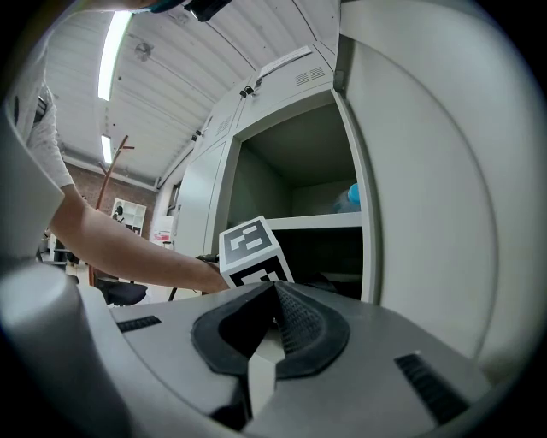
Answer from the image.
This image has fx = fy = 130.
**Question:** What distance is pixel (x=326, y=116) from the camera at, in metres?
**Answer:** 0.230 metres.

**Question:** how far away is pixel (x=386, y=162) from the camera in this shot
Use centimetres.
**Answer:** 9.3 centimetres.

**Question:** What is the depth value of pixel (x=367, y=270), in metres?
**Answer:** 0.098 metres.

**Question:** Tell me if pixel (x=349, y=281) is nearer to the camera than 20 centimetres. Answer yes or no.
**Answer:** No.

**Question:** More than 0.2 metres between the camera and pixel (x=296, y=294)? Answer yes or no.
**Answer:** No.

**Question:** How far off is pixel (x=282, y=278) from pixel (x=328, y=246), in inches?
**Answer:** 16.6 inches.

